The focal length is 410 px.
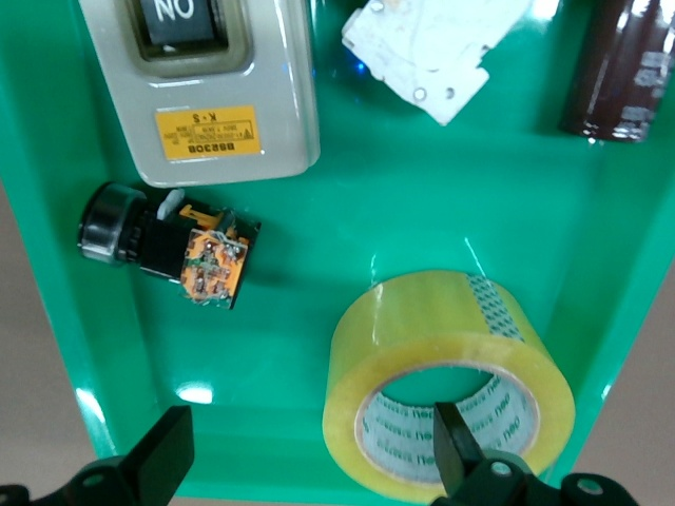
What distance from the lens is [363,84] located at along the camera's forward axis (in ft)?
0.52

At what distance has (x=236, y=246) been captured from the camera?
0.552 feet

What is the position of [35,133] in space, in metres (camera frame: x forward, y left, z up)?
(0.148, 0.111, 0.045)

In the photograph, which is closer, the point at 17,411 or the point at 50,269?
the point at 50,269

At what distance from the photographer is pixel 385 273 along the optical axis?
200 mm

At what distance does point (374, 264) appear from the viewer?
7.78 inches

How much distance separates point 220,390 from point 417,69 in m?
0.20

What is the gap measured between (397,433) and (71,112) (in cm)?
21.3

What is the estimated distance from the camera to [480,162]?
0.17m

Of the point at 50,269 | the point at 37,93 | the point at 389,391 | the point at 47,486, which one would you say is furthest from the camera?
the point at 47,486

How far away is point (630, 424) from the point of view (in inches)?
9.43

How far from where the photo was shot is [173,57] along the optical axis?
11.1cm

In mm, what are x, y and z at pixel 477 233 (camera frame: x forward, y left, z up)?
(188, -63, 11)

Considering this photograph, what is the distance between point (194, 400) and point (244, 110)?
18.9cm

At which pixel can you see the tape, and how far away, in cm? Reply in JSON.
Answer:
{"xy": [447, 385], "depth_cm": 23.4}

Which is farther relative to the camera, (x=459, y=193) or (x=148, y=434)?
(x=459, y=193)

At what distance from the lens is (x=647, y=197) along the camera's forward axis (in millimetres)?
157

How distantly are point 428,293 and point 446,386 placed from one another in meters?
0.08
